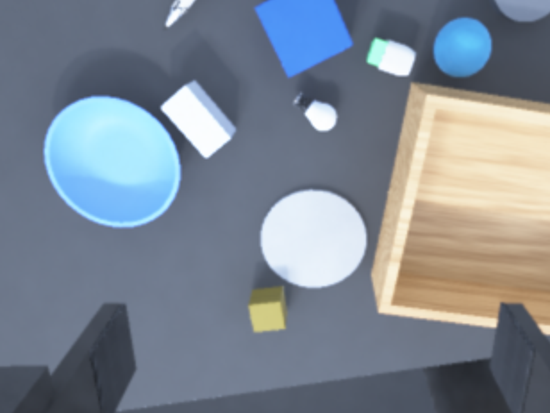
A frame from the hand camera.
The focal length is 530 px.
what is distance of the coaster at (313, 238) to the camera
[1] 45 centimetres [2] 21 centimetres [3] 10 centimetres [4] 98 centimetres

[1] 45 centimetres

how far away is the bulb at (316, 111) from the spot at (170, 278)
[1] 14 centimetres [2] 20 centimetres

[2] 20 centimetres

How far do you reckon the coaster at (313, 238) is from the plug at (391, 56)?
[1] 16 centimetres [2] 8 centimetres [3] 34 centimetres [4] 70 centimetres

[1] 16 centimetres

Say which is nearer to the lens: the spot at (170, 278) or the ball at (463, 47).
[1] the spot at (170, 278) [2] the ball at (463, 47)

[2] the ball at (463, 47)

the depth at the plug at (391, 56)?
[1] 78 centimetres [2] 157 centimetres [3] 19 centimetres [4] 38 centimetres

[4] 38 centimetres

How long would a straight line from the spot at (525, 222) to the ball at (463, 47) be?
[1] 66 centimetres [2] 17 centimetres [3] 33 centimetres

[2] 17 centimetres

